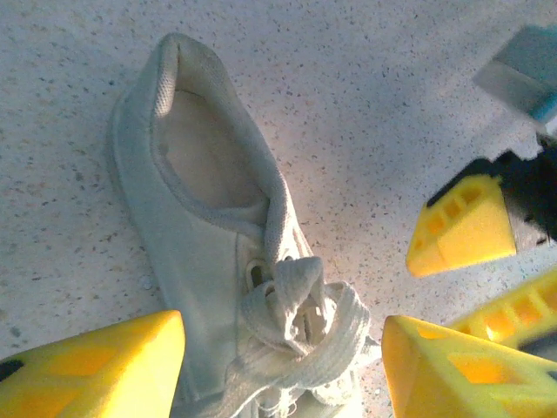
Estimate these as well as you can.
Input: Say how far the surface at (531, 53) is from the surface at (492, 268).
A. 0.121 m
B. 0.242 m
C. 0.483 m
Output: B. 0.242 m
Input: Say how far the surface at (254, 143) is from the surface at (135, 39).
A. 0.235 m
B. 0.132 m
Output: B. 0.132 m
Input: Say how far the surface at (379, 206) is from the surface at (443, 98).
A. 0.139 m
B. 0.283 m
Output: A. 0.139 m
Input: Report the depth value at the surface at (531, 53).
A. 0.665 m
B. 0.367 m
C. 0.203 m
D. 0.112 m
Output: D. 0.112 m
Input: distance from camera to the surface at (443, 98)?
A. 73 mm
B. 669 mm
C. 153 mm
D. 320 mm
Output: D. 320 mm
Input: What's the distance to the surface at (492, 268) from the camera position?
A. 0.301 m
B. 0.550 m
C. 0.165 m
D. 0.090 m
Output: A. 0.301 m
